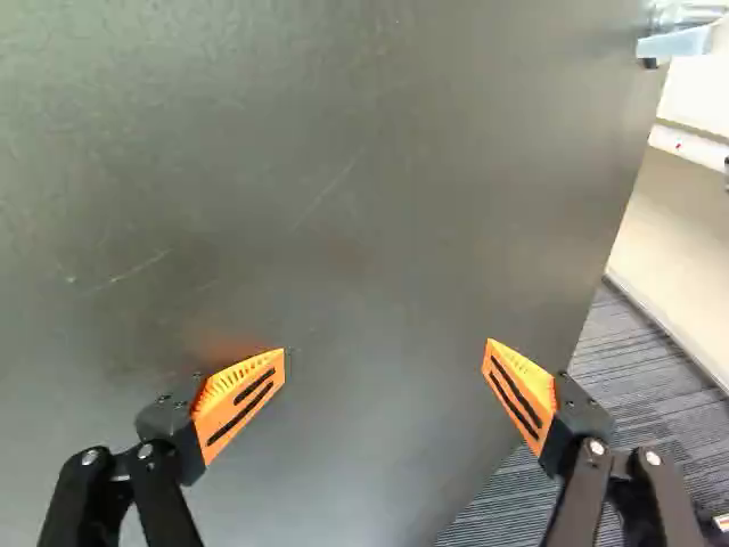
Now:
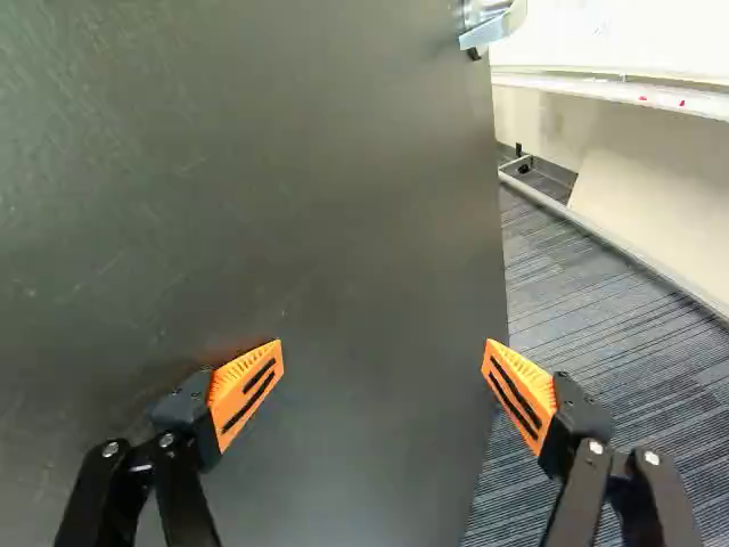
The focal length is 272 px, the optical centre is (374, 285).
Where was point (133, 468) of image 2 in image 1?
on the gripper
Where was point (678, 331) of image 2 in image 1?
[645, 361]
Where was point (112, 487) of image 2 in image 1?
on the gripper
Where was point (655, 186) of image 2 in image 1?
[647, 220]
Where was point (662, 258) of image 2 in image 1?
[642, 289]
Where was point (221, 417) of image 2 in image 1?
moved
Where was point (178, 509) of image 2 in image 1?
on the gripper
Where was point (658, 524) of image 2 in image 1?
on the gripper
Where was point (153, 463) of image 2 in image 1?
on the gripper
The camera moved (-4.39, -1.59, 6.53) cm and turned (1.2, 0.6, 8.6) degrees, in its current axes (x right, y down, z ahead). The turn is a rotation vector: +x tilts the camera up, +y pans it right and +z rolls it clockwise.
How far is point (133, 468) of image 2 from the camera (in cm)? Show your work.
In image 1: it moves with the camera, so can't triangulate
Estimated depth: about 10.0 cm
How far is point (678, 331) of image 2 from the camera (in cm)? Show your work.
In image 1: (645, 361)
Lens distortion: too large to triangulate
Estimated depth: about 89.2 cm
